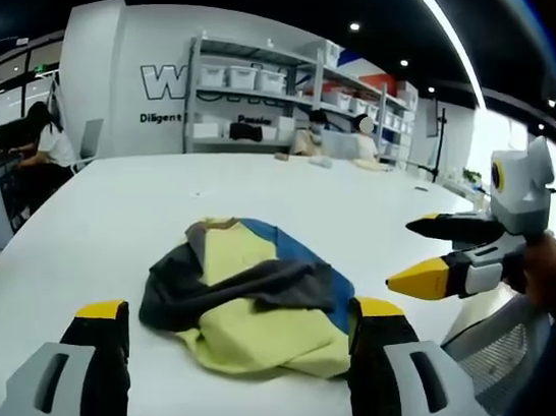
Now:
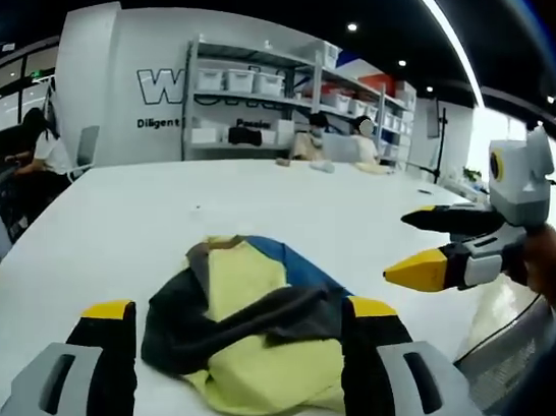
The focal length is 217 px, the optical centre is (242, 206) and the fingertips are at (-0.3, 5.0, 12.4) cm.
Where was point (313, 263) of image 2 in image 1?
[303, 245]
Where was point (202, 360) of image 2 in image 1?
[193, 318]
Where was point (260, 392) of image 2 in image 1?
[246, 350]
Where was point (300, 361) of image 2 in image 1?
[286, 326]
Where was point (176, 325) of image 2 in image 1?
[173, 288]
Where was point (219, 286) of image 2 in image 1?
[213, 257]
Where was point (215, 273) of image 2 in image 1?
[211, 247]
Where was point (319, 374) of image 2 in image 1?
[303, 339]
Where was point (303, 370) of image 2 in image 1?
[288, 334]
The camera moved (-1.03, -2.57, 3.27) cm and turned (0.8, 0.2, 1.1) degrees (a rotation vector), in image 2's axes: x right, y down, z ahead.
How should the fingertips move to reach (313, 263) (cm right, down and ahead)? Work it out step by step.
Match in image 1: (303, 245)
Lens distortion: too large to triangulate
Depth ≈ 34.7 cm
Right of the camera ≈ 12.1 cm
Down from the camera ≈ 9.8 cm
From the fingertips = (right, down, depth) − fingertips = (12.1, 9.8, 34.7) − (-0.3, 5.0, 12.4) = (12.4, 4.8, 22.3) cm
Between the fingers? no
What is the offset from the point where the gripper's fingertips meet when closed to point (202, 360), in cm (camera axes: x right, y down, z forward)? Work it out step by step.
Match in image 1: (193, 318)
Lens distortion: too large to triangulate
Depth ≈ 16.5 cm
Right of the camera ≈ -3.8 cm
Down from the camera ≈ 14.6 cm
From the fingertips = (right, down, depth) − fingertips = (-3.8, 14.6, 16.5) − (-0.3, 5.0, 12.4) = (-3.5, 9.6, 4.1) cm
Between the fingers? no
